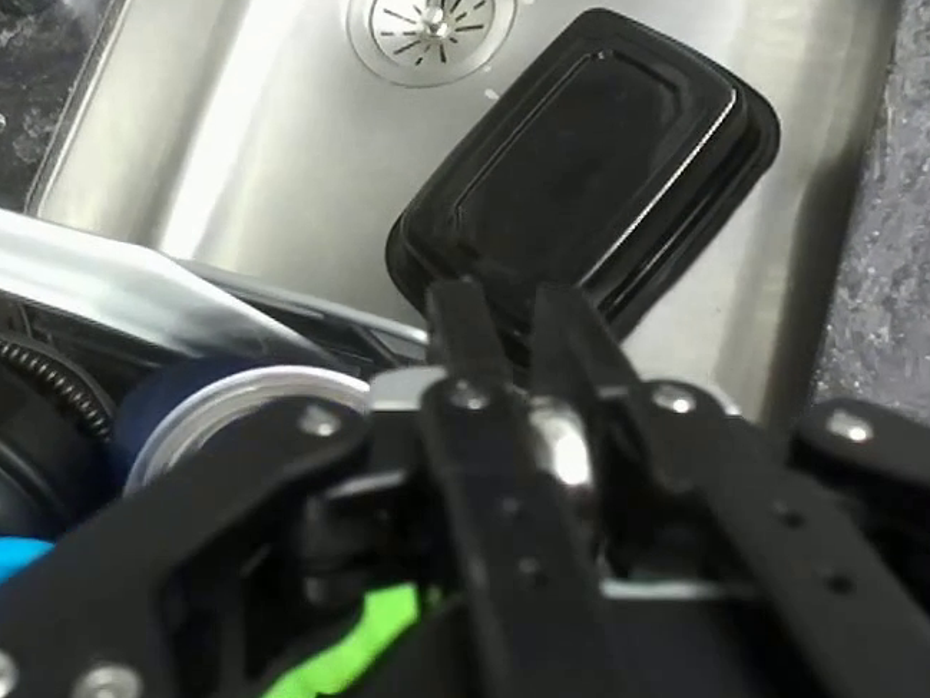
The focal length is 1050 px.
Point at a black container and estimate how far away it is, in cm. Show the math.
Location: (606, 166)
Edge pixels: (488, 115), (677, 275)
Apparent size = √((677 - 488)² + (275 - 115)²) = 248 px
True size ≈ 14.9 cm
Depth = focal length × true size / apparent size = 1050 × 14.9 / 248 = 63.1 cm
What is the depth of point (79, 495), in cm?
31.1
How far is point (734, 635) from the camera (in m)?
0.09
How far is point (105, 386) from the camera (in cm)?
33.3
